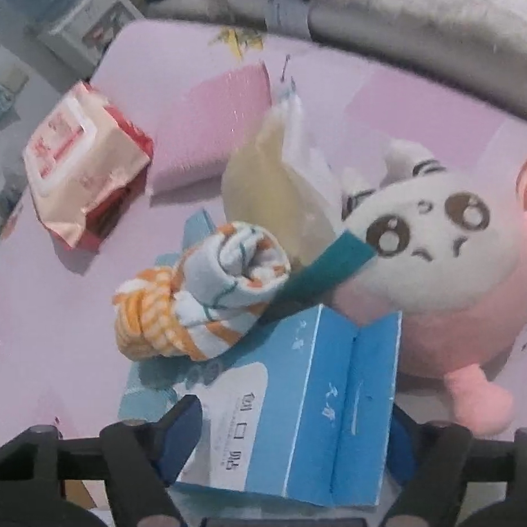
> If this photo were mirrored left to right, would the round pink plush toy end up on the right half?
No
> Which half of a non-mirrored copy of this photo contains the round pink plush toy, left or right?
Right
